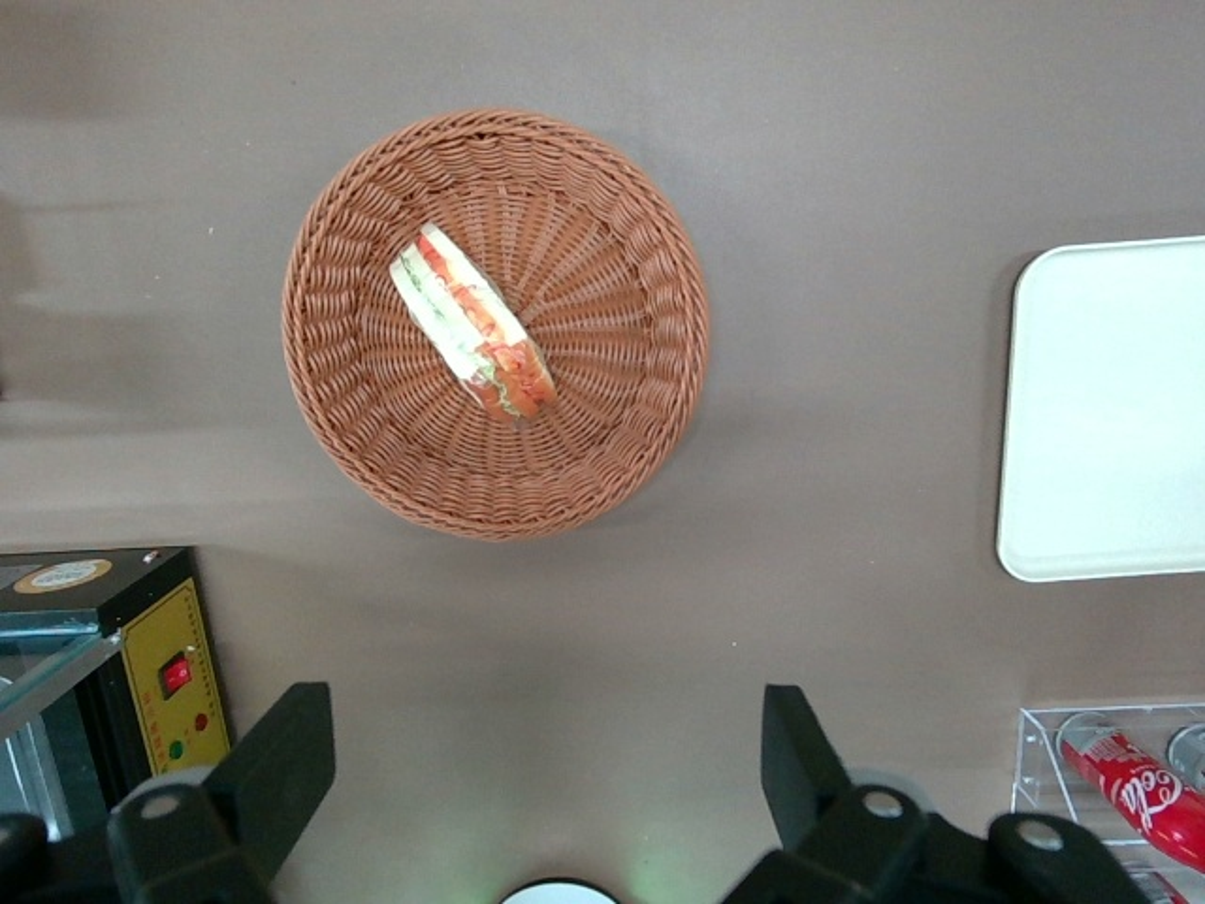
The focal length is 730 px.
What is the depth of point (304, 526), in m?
0.594
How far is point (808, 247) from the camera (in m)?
0.535
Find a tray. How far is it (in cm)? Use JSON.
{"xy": [1106, 409], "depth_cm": 56.5}
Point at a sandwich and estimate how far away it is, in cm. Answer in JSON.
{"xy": [471, 322], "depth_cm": 45.3}
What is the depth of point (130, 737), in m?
0.505
